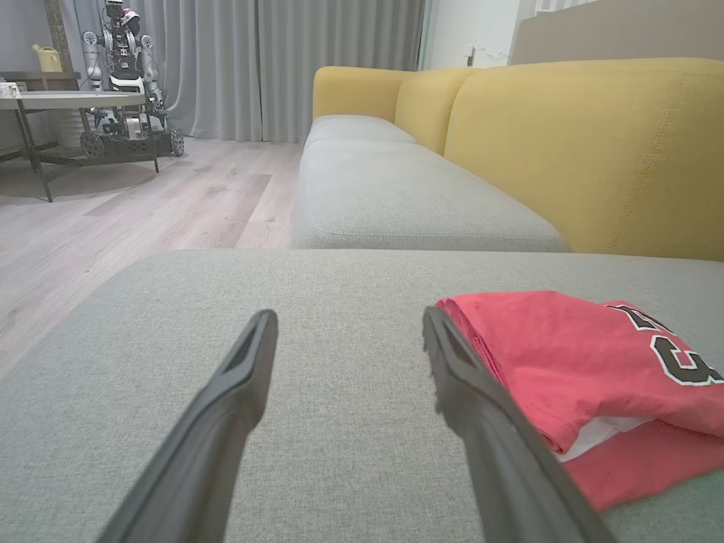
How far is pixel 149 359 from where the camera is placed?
0.293 meters

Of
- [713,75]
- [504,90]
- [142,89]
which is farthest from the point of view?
[142,89]

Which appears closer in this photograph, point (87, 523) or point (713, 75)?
point (87, 523)

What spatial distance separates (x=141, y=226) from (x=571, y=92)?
60.82 inches

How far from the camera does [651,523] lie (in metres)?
0.210

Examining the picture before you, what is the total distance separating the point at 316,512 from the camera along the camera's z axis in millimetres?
200

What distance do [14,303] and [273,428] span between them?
45.14 inches

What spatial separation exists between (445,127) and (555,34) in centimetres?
51.7

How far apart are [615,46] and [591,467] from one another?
1359 millimetres

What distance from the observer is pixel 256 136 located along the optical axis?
362.4cm

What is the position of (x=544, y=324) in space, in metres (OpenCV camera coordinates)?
(0.143, 0.042, 0.290)

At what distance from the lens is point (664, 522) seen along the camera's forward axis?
8.28 inches

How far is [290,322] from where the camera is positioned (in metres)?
0.342

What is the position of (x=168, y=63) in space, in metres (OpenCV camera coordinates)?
(-1.742, -1.879, 3.279)

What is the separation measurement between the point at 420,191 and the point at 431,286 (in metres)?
0.477

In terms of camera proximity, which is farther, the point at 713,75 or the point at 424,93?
the point at 424,93

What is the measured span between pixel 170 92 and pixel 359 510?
404.9cm

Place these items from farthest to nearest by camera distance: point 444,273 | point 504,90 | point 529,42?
point 529,42, point 504,90, point 444,273

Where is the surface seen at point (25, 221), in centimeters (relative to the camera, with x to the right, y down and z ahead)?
(-140.4, -21.2, 145.0)

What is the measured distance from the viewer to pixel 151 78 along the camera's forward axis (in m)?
2.507

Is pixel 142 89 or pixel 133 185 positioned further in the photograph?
pixel 142 89

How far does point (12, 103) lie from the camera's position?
1484 millimetres

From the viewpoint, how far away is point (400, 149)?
52.65 inches
